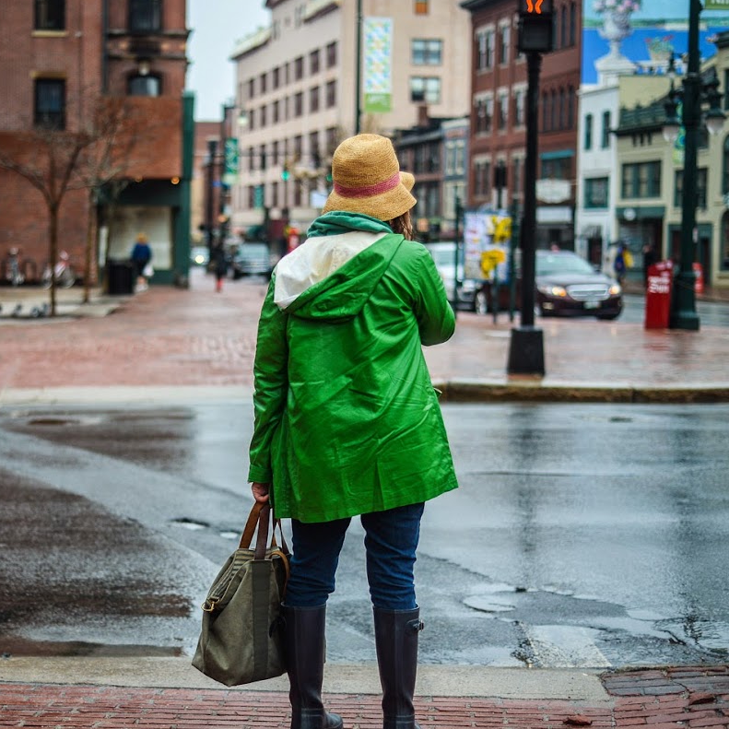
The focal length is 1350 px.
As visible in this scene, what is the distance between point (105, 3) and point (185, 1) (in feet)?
11.4

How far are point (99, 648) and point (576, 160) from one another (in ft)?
209

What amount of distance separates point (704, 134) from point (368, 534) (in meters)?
52.7

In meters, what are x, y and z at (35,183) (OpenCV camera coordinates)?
(-7.12, -3.91, 29.15)

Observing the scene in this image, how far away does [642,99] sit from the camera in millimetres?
63289

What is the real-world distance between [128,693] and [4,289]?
3716 cm

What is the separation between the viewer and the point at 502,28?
241 ft

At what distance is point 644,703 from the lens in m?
4.44

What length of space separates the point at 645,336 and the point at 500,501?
1414 centimetres

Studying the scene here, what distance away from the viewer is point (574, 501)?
8247 mm

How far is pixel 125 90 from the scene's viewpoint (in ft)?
157

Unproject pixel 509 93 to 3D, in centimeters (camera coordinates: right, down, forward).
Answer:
(768, -1438, 7173)

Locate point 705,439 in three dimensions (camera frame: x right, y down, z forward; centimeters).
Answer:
(275, 60, 1091)

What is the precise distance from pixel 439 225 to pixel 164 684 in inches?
2813

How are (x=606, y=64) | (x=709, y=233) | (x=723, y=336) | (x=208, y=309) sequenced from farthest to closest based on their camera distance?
1. (x=606, y=64)
2. (x=709, y=233)
3. (x=208, y=309)
4. (x=723, y=336)

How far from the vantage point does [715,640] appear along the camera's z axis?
5.41 m

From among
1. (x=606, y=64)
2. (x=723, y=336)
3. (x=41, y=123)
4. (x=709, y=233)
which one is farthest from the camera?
(x=606, y=64)

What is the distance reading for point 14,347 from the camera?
19.8 meters

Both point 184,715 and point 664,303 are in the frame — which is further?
point 664,303

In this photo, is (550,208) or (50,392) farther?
(550,208)

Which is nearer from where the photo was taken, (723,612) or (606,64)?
(723,612)

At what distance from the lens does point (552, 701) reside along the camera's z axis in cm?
453

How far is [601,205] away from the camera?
65.1m
